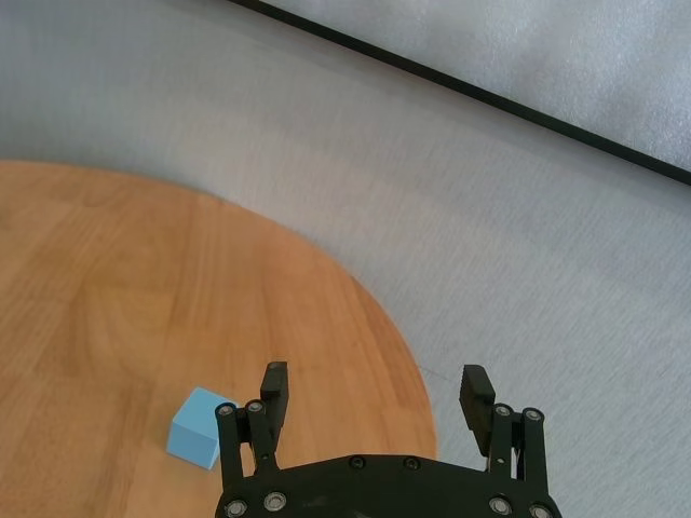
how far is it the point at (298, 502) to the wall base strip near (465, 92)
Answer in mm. roughly 451 mm
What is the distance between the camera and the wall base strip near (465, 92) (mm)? roughly 454 mm
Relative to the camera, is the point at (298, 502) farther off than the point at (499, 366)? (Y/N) N
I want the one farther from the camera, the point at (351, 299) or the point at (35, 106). the point at (35, 106)
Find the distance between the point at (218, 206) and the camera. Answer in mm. roughly 570 mm
